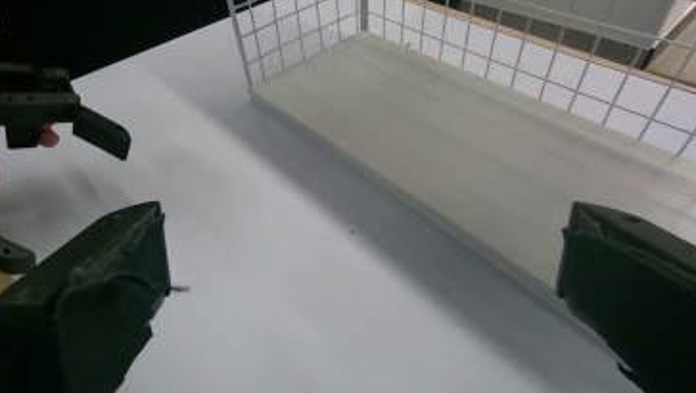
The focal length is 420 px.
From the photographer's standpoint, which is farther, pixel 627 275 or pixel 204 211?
pixel 204 211

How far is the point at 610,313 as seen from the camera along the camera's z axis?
80 mm

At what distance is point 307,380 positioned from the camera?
22.0 cm

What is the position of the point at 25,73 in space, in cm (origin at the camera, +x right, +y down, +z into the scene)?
(-20.5, -7.8, 25.1)

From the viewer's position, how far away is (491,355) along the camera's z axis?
22.4cm

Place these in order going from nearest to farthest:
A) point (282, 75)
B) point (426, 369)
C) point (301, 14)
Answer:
point (426, 369) < point (282, 75) < point (301, 14)

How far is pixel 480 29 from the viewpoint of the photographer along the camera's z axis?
1.538ft

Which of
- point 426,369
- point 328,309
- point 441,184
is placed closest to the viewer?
point 426,369

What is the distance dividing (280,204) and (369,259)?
8.1 centimetres

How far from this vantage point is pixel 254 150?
0.350m

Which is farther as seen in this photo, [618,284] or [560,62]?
[560,62]

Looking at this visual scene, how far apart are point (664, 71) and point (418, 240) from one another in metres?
1.675

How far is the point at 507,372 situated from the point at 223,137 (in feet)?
0.925

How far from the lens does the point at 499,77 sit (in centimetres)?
39.7

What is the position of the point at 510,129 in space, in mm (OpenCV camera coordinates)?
(124, -51, 324)

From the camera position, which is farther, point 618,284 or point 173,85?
point 173,85

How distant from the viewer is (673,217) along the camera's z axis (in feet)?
0.856

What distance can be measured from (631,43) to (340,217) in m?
1.674

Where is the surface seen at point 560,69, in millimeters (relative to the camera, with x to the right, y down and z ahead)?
(198, -118, 398)

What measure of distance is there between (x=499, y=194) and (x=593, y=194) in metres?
0.058

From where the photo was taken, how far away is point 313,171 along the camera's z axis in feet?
1.075

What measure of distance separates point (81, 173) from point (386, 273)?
0.272m

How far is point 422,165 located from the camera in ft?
0.993
